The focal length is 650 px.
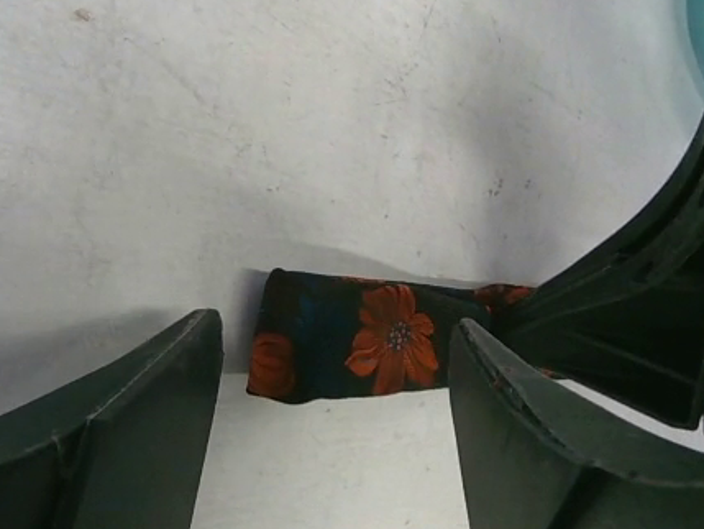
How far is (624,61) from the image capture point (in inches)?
13.65

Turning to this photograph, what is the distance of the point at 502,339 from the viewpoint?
10.21 inches

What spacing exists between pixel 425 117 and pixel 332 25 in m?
0.05

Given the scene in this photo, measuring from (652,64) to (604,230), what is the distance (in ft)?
0.36

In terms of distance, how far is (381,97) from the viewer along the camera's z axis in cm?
21.2

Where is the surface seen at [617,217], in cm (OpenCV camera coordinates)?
(15.0, -2.7, 36.3)

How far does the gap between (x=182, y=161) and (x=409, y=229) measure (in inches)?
3.68

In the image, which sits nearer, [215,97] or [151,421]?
[151,421]

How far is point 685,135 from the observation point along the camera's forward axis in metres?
0.43

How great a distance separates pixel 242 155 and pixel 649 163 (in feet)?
0.99

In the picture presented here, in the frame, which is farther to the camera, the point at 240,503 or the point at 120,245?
the point at 240,503

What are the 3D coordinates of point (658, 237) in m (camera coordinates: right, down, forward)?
(0.099, -0.009, 0.207)

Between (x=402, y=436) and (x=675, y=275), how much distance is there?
0.11 meters

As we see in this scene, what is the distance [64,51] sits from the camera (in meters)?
0.14

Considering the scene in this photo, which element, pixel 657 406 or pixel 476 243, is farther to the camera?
pixel 476 243

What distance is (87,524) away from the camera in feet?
0.26

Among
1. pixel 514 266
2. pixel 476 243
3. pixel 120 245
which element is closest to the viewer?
pixel 120 245

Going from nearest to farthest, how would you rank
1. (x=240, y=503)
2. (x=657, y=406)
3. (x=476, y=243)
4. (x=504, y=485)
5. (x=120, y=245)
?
(x=504, y=485), (x=120, y=245), (x=240, y=503), (x=657, y=406), (x=476, y=243)

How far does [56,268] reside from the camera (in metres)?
0.14

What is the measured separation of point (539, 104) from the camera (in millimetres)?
287

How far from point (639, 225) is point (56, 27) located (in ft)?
0.63

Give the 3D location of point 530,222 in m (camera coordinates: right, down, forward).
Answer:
(0.081, -0.019, 0.292)

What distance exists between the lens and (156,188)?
0.16 metres
